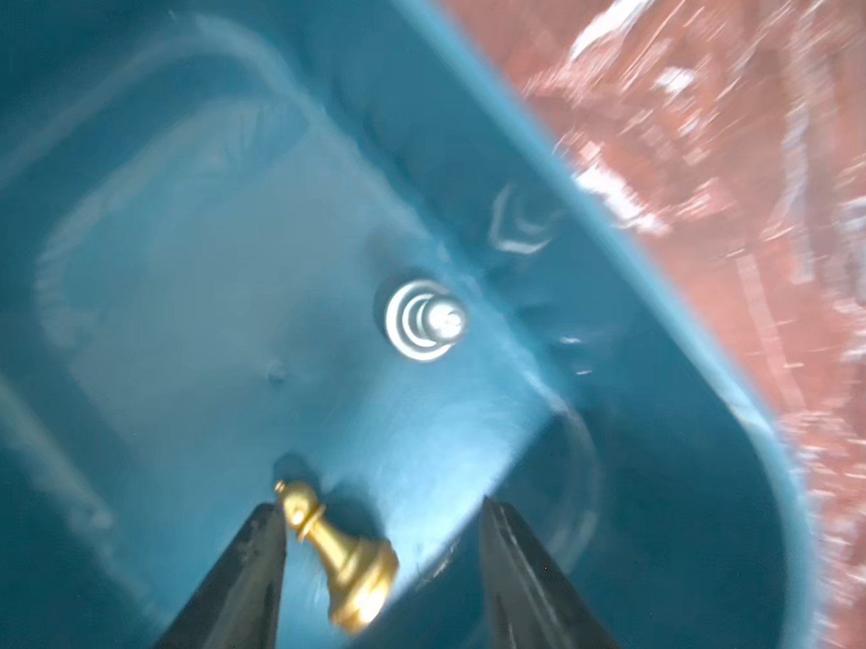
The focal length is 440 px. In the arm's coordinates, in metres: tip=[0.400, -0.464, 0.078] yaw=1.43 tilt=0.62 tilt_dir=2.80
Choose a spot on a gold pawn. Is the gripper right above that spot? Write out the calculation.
Gold pawn: at (359, 563)
Where the gripper would land: (361, 458)
Error right in the image ~ -0.001 m
Error up in the image ~ -0.028 m
Image right, in the arm's axes = (cos(yaw), sin(yaw)) = (cos(1.43), sin(1.43)) = (0.140, 0.990)
Image up, in the arm's axes = (-sin(yaw), cos(yaw)) = (-0.990, 0.140)
Move = error right * image right + error up * image up = -0.001 * (0.140, 0.990) + (-0.028) * (-0.990, 0.140) = (0.028, -0.005) m
Goal = tip + move = (0.400, -0.464) + (0.028, -0.005) = (0.428, -0.469) m
Distance to move = sqrt(0.028**2 + (-0.005)**2) = 0.028 m
Lined up (within 0.02 m)? 0.028 >= 0.02, so no
